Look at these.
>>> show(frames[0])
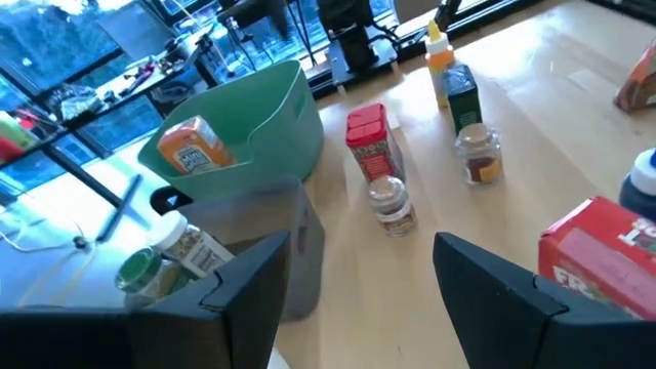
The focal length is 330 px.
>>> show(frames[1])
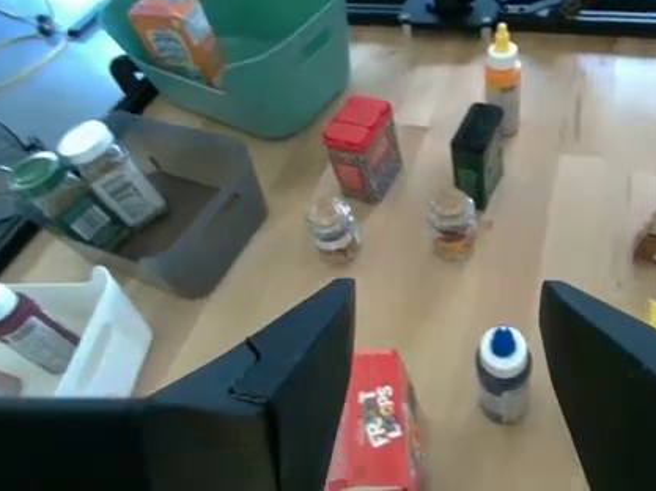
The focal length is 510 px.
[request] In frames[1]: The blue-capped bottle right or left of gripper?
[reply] right
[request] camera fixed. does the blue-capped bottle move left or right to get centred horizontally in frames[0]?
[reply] left
